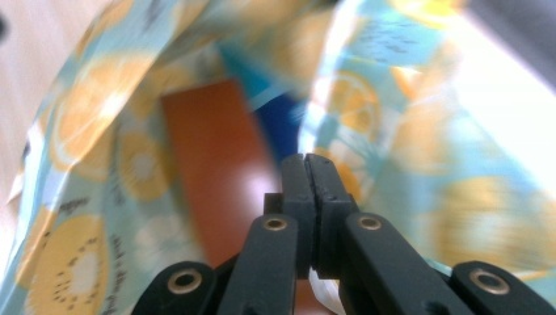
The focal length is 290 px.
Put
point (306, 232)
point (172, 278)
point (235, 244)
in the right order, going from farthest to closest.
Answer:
point (235, 244) > point (306, 232) > point (172, 278)

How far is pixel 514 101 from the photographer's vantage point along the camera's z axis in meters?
0.28

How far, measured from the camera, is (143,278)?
166 mm

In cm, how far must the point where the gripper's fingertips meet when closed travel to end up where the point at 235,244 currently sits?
5.6

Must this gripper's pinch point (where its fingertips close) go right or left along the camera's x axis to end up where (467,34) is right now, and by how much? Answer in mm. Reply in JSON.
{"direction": "right", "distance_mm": 198}

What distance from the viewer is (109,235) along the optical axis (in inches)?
6.48

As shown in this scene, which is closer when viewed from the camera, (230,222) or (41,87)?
(230,222)

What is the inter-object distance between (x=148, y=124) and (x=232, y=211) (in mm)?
107

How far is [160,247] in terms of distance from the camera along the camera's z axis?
0.18 metres

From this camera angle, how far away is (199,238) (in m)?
0.14

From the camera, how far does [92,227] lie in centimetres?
14.8

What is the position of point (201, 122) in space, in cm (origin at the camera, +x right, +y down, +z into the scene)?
(-4.5, -2.0, 16.8)

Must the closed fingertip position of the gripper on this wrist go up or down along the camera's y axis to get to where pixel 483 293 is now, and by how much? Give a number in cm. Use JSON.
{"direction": "down", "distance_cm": 1.8}

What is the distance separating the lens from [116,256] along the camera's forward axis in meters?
0.16

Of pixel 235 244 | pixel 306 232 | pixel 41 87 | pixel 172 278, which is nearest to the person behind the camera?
pixel 172 278

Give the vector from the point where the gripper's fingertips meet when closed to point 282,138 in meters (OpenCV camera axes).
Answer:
(-0.006, -0.019, 0.070)

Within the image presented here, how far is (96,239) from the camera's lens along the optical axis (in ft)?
0.49

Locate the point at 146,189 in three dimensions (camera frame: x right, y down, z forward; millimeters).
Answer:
(-90, 22, 194)

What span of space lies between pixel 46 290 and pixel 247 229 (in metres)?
0.09

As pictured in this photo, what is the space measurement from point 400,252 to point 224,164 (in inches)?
4.57

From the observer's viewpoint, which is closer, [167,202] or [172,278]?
[172,278]

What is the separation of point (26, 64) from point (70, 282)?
0.655 ft

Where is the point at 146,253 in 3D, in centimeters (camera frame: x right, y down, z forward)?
(-8.0, 5.9, 17.4)

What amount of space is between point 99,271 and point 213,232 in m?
0.07

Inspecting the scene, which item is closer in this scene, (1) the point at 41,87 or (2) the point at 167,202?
(2) the point at 167,202

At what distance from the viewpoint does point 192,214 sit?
147 millimetres
